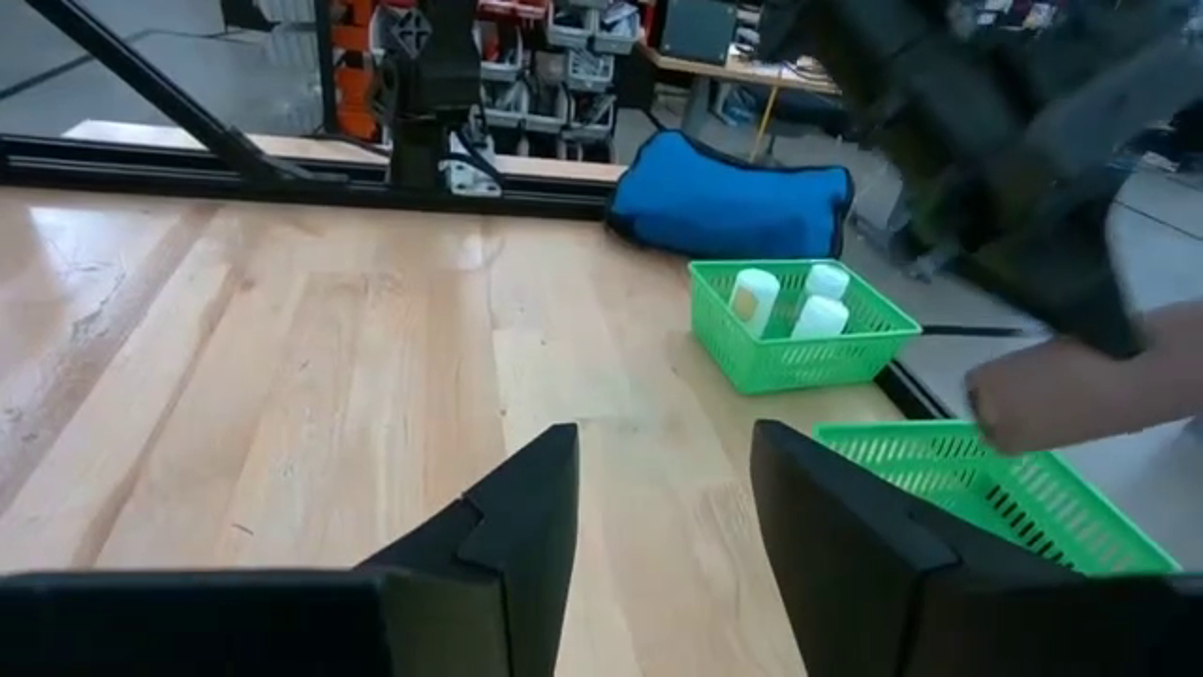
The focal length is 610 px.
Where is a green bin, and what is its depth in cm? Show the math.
Location: (771, 363)
Edge pixels: (691, 328), (917, 324)
Span in pixels = √((917 − 691)² + (328 − 324)²) = 226 px
True span ≈ 16.8 cm
Depth = focal length × true span ÷ span in pixels = 610 × 16.8 ÷ 226 = 45.3 cm
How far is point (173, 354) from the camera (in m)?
0.385
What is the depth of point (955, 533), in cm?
6.5
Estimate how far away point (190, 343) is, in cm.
39.6
